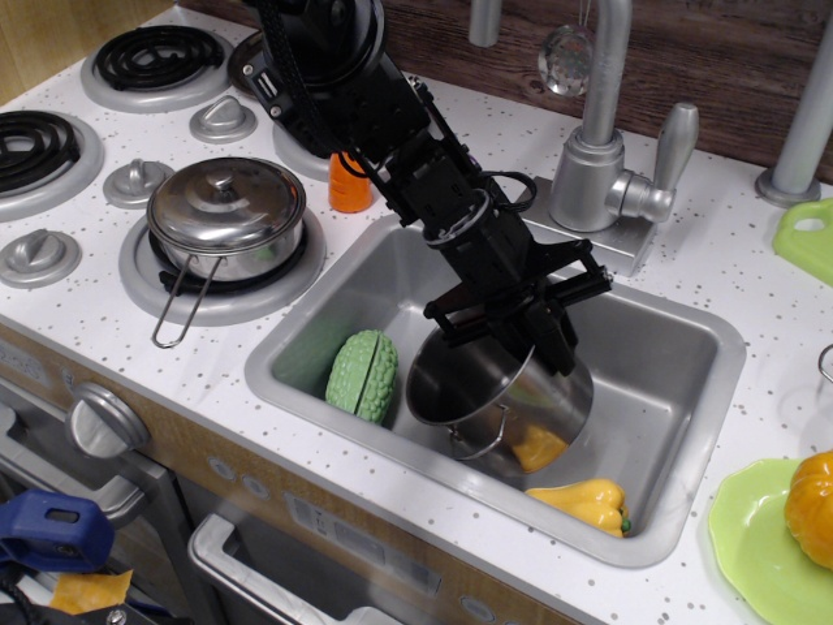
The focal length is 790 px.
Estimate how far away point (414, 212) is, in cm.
39.5
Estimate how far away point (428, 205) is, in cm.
38.2
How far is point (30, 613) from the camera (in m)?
0.26
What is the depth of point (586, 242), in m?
0.40
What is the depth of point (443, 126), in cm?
36.9
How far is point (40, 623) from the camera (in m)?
0.25
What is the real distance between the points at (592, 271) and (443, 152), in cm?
9.8
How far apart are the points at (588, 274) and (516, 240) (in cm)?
4.2
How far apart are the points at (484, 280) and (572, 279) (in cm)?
4.6
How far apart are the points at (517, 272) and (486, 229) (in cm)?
3.0
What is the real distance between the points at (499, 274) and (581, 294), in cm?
4.5
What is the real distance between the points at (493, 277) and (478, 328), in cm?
4.3
